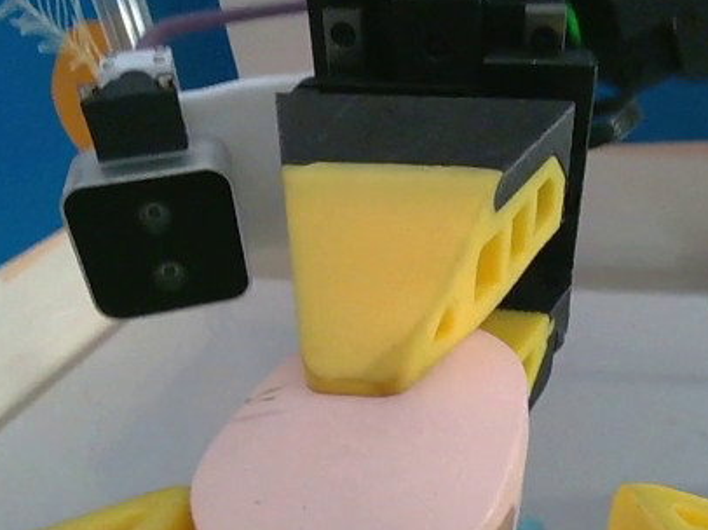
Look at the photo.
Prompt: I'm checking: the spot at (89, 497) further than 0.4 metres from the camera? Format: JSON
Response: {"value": true}

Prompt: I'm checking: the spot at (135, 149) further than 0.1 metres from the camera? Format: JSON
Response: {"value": true}

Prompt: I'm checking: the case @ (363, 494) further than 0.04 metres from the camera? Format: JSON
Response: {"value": true}

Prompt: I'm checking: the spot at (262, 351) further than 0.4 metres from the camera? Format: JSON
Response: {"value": true}

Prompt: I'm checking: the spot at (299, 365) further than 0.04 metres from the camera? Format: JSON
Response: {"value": true}

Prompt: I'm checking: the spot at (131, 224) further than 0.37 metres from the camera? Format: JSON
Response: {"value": false}

